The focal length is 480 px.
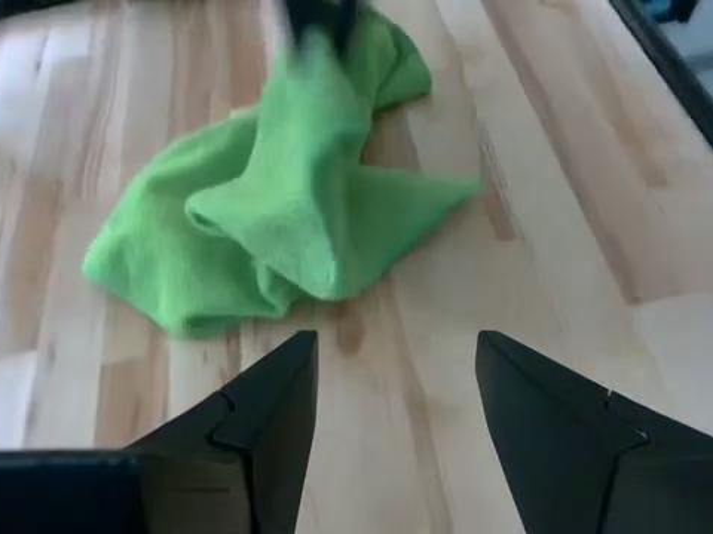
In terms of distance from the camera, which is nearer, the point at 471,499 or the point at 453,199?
the point at 471,499

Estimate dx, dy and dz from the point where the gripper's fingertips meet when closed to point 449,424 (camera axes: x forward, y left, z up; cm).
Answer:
(14.1, -3.7, -6.3)

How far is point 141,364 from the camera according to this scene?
0.289 m

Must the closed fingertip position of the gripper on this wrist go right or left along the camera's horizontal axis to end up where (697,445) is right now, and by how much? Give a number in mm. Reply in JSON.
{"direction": "right", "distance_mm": 31}

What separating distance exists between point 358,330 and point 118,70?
328mm

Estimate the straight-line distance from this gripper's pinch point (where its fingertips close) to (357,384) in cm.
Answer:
16.4

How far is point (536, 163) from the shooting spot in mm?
317

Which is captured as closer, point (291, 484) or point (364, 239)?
point (291, 484)

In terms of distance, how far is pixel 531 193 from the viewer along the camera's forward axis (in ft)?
1.007

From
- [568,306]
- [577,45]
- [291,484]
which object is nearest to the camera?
[291,484]

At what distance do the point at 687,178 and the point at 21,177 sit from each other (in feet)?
1.555

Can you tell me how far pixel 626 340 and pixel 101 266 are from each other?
313 mm

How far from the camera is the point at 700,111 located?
1.046 feet

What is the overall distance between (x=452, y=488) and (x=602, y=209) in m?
0.188

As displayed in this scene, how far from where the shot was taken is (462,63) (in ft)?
1.218

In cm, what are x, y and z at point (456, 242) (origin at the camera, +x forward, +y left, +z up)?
(29.8, -6.2, 1.5)

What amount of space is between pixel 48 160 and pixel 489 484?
0.390 metres

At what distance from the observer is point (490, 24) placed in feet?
1.275

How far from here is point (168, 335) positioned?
295 millimetres

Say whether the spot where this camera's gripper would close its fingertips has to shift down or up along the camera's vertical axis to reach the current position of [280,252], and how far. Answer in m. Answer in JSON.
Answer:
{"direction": "up", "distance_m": 0.028}

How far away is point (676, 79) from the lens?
335 mm

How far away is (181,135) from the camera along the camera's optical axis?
37.3 cm

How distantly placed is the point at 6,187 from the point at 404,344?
0.330 metres

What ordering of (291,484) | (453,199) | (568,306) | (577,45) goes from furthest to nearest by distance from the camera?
(577,45)
(453,199)
(568,306)
(291,484)

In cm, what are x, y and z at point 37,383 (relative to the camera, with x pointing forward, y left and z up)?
(29.1, 19.4, -7.1)

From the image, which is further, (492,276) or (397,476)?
(492,276)

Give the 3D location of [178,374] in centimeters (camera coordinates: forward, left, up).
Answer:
(28.3, 10.4, -6.3)
